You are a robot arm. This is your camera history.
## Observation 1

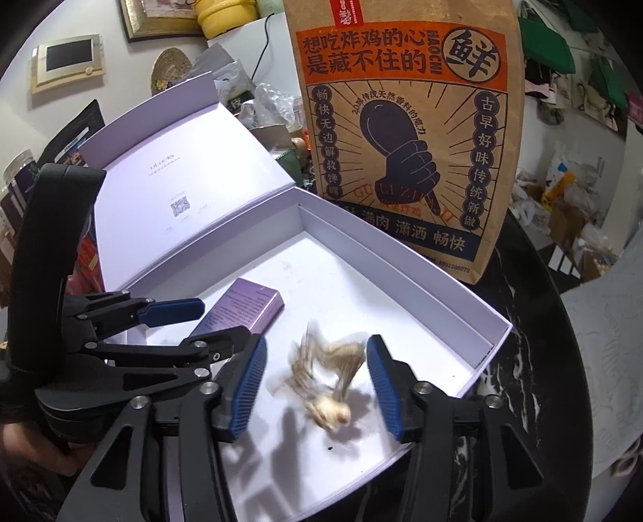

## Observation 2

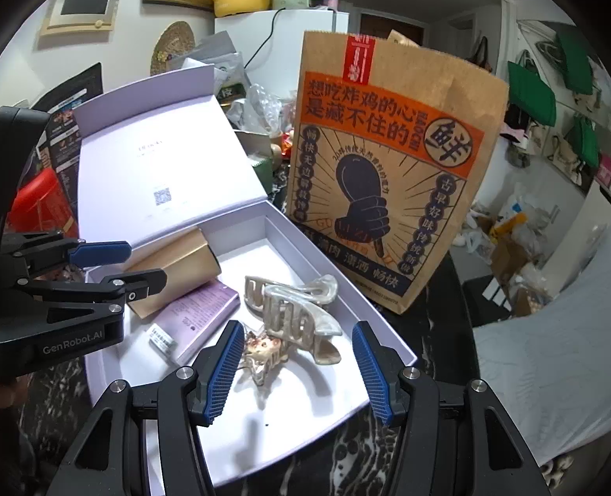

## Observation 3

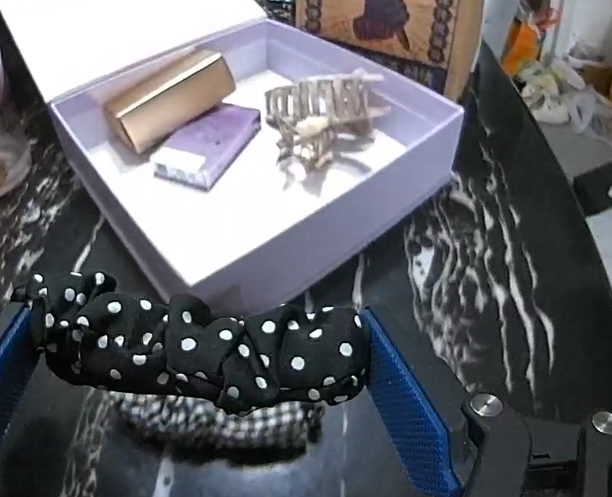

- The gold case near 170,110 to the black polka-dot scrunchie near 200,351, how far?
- 281mm
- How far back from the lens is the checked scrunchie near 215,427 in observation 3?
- 190mm
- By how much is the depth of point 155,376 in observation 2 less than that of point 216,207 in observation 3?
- 151mm
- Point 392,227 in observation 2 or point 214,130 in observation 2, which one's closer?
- point 392,227 in observation 2
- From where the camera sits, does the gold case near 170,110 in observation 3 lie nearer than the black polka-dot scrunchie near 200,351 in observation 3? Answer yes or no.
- no
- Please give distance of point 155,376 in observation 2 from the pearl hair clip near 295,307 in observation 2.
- 144mm
